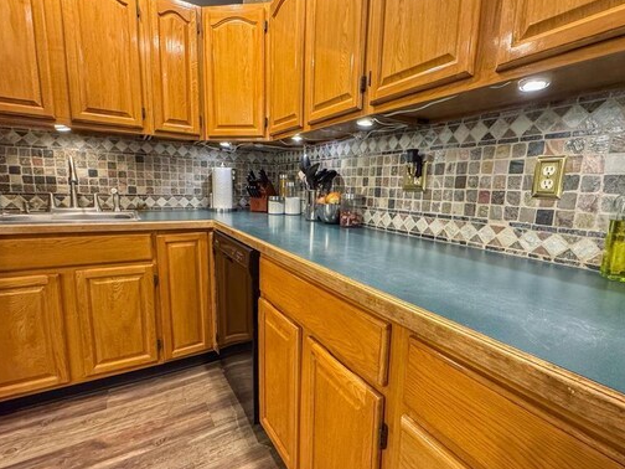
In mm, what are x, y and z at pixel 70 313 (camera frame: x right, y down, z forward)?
(-1137, 374, 1546)

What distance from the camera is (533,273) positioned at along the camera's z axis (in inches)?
31.2

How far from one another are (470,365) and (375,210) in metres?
1.14

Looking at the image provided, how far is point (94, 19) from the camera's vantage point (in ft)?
5.56

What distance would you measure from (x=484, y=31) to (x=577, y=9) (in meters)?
0.19

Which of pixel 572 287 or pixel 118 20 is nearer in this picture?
pixel 572 287

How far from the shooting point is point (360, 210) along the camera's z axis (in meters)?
1.64

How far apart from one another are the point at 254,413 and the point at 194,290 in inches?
30.6

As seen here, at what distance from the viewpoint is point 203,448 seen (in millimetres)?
1306

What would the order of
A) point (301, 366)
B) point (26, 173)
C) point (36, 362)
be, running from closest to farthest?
1. point (301, 366)
2. point (36, 362)
3. point (26, 173)

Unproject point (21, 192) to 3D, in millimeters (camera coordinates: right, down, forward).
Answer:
(-1637, -233, 1881)

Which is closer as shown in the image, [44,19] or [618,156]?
[618,156]

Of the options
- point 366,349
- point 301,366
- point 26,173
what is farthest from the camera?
point 26,173

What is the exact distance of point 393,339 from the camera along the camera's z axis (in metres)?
0.60

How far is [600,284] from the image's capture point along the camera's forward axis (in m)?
0.70

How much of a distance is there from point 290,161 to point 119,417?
5.96 ft

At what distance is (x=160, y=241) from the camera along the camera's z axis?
1.68m

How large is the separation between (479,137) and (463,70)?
0.37 meters

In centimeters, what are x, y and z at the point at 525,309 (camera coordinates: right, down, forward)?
(38, 13, 53)

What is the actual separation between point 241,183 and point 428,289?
2.04 m

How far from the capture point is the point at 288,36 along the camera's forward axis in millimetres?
1604

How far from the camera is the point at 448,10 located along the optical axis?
0.81 metres

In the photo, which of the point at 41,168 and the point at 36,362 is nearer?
the point at 36,362
